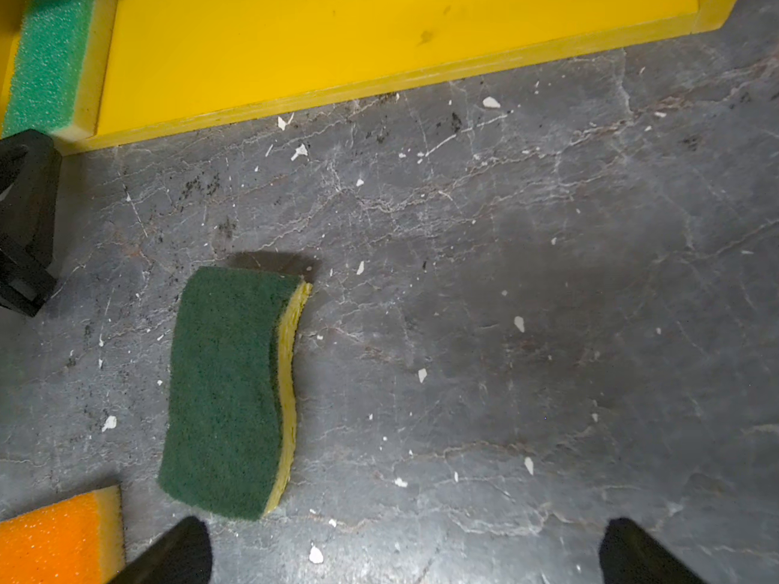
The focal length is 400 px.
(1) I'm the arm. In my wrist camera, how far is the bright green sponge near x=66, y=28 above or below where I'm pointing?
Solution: 0.122 m up.
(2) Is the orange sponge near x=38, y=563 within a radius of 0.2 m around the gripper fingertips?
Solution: Nope.
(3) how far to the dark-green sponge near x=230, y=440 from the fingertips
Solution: 0.130 m.
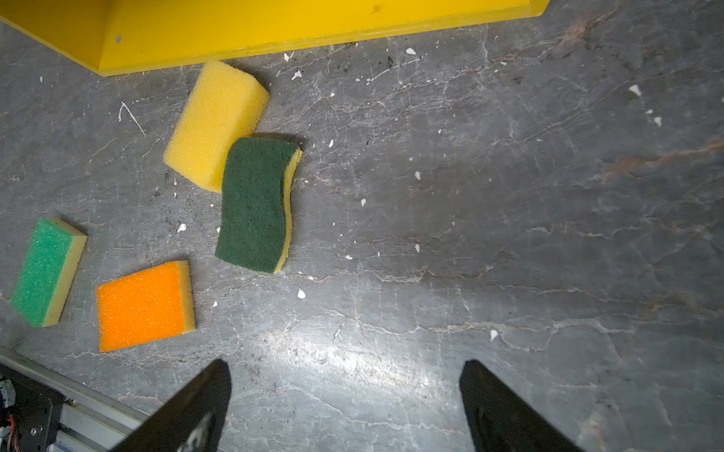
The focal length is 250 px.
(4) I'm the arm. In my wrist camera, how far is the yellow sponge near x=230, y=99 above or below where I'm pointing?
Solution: 0.079 m up.
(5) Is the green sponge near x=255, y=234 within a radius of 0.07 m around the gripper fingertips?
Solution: Nope.
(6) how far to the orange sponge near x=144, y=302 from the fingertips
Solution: 0.266 m.
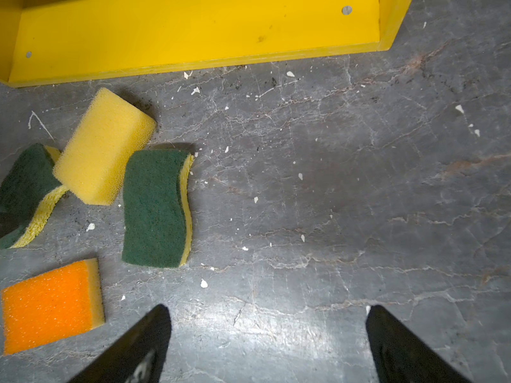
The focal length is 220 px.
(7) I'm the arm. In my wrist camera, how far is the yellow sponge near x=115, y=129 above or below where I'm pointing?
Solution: 0.038 m up.
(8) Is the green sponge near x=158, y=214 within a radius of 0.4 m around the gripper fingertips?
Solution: Yep.
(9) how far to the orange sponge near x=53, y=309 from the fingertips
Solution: 0.276 m.
